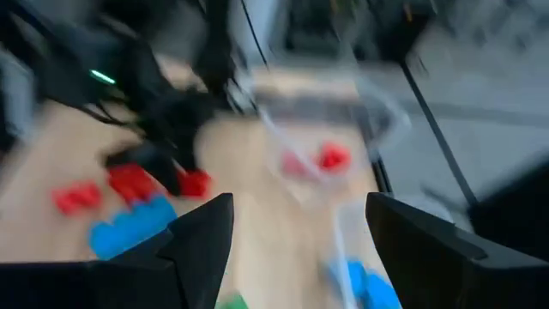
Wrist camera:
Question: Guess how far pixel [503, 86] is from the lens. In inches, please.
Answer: 103.3 in.

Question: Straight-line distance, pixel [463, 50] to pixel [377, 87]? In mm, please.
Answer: 1482 mm.

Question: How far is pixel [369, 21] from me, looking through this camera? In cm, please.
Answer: 233.0 cm.

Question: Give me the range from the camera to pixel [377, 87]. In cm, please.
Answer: 226.0 cm.

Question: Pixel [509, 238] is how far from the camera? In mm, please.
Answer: 1306 mm.

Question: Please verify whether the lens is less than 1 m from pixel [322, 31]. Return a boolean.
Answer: False

